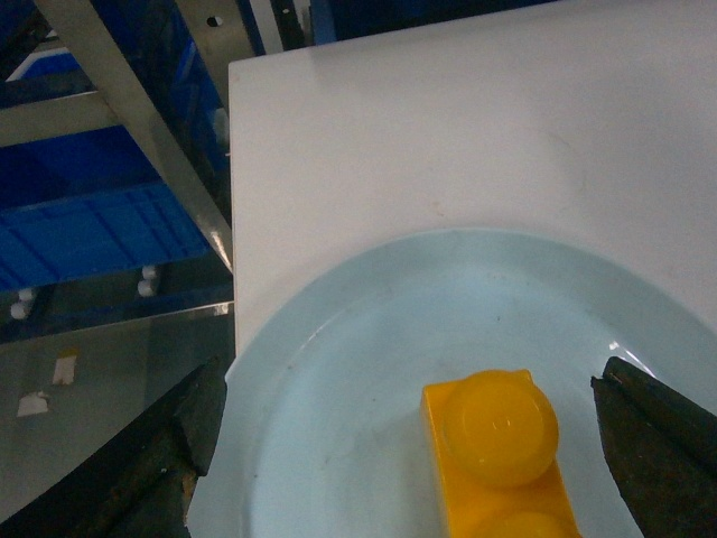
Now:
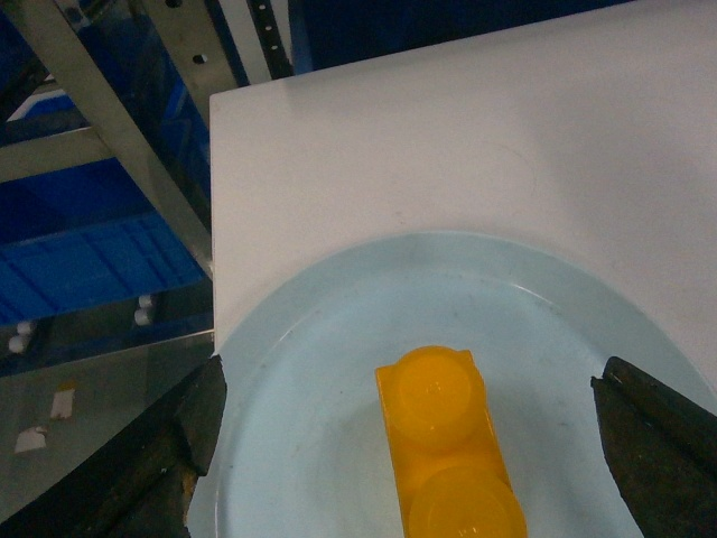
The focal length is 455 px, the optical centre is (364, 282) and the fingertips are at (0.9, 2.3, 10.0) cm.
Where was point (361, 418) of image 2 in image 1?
[396, 429]
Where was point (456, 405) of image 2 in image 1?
[527, 443]
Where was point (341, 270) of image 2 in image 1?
[375, 267]
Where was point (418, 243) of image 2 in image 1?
[459, 241]
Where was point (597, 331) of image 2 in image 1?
[654, 344]
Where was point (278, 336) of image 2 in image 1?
[306, 336]
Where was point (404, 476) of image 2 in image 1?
[460, 511]
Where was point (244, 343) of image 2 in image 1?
[270, 342]
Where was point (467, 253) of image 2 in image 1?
[514, 254]
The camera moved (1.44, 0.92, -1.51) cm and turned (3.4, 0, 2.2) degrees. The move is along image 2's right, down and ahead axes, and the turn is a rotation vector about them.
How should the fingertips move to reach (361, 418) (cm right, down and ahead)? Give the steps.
In image 1: (396, 429)
Lens distortion: small
Without the rotation = (396, 429) rotated by (-3.4, 0, -2.2) degrees = (403, 458)
Disparity in x = 403 - 361 = 42 px
Pixels from centre = 403 - 364 = 39 px
Depth = (focal length × move right - pixels from centre × move ahead) / disparity = (455 × 1.44 - 39 × (-1.51)) / 42 = (655.2 - (-58.89)) / 42 = 714.09 / 42 = 17.0 cm
Right of the camera = (x - centre x) × depth / focal length = (361 - 364) × 17.0 / 455 = -0.1 cm
Down from the camera = (y - centre y) × depth / focal length = (418 - 282) × 17.0 / 455 = 5.1 cm
Offset = (right, down, depth) - fingertips = (-0.1, 5.1, 17.0) - (0.9, 2.3, 10.0) = (-1.0, 2.8, 7.0) cm
Between the fingers? no
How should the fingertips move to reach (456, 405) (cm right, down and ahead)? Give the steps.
In image 1: (527, 443)
Lens distortion: small
Without the rotation = (527, 443) rotated by (-3.4, 0, -2.2) degrees = (537, 467)
Disparity in x = 537 - 456 = 81 px
Pixels from centre = 537 - 364 = 173 px
Depth = (focal length × move right - pixels from centre × move ahead) / disparity = (455 × 1.44 - 173 × (-1.51)) / 81 = (655.2 - (-261.23)) / 81 = 916.43 / 81 = 11.3 cm
Right of the camera = (x - centre x) × depth / focal length = (456 - 364) × 11.3 / 455 = 2.3 cm
Down from the camera = (y - centre y) × depth / focal length = (405 - 282) × 11.3 / 455 = 3.1 cm
Offset = (right, down, depth) - fingertips = (2.3, 3.1, 11.3) - (0.9, 2.3, 10.0) = (1.4, 0.8, 1.3) cm
Between the fingers? maybe
